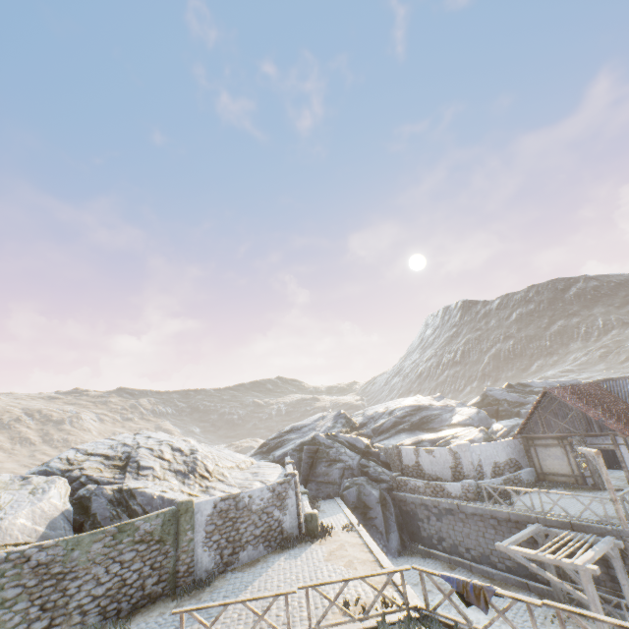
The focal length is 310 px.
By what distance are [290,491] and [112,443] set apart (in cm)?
1503

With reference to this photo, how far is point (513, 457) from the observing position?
2147cm

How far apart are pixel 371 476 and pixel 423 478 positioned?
400 cm

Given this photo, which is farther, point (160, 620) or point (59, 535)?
point (59, 535)

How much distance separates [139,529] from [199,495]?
5.49 metres

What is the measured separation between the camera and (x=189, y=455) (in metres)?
23.3

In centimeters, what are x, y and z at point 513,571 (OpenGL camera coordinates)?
(1019, -1316, -1611)

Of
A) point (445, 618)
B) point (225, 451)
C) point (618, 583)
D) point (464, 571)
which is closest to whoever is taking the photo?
point (445, 618)

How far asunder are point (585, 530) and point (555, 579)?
3493mm

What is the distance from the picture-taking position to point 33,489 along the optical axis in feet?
46.2

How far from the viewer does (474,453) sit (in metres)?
20.5

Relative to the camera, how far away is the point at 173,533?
13070 millimetres

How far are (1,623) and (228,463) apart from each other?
1839 centimetres

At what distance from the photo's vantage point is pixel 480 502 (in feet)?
60.6

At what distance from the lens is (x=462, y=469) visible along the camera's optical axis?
20.4 m

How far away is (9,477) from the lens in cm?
1487

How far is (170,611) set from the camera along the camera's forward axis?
11219mm

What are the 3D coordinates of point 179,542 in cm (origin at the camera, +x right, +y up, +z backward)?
(-559, -941, -1301)

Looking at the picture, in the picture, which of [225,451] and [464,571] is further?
[225,451]

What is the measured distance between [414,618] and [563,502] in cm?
1316

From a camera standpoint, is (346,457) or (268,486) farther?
(346,457)

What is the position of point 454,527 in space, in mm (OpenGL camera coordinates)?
(8579, -13034, -19266)

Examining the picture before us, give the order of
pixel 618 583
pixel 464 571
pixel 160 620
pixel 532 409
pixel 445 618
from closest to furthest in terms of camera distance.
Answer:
pixel 445 618, pixel 160 620, pixel 618 583, pixel 464 571, pixel 532 409
